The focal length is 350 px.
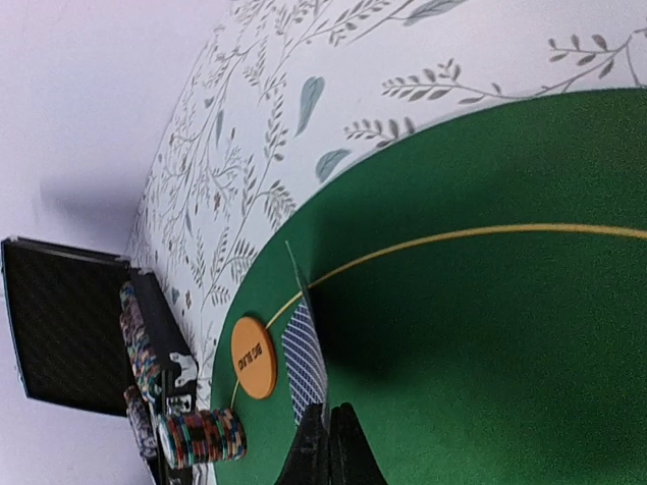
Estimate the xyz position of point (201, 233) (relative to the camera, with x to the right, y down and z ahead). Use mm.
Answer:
(-99, -7, 270)

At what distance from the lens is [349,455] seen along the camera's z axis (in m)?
0.07

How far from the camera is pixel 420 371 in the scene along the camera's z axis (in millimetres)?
108

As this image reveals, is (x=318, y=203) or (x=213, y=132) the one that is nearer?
(x=318, y=203)

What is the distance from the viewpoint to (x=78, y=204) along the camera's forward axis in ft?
1.55

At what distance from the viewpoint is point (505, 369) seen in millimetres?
84

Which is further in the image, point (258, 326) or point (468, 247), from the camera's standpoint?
point (258, 326)

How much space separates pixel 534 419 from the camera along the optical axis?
76 millimetres

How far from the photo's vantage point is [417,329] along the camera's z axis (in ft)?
0.36

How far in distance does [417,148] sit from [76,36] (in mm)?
343

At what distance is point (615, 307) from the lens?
0.06 meters

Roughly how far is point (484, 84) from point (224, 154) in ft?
0.63

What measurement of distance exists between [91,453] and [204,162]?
823 millimetres

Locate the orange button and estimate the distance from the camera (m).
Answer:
(253, 357), 0.187 m

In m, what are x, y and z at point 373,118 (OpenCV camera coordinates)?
(0.020, -0.048, 0.129)

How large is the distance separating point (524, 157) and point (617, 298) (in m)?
0.04

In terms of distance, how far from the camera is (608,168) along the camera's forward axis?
0.06 meters

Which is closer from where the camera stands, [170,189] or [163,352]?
[163,352]
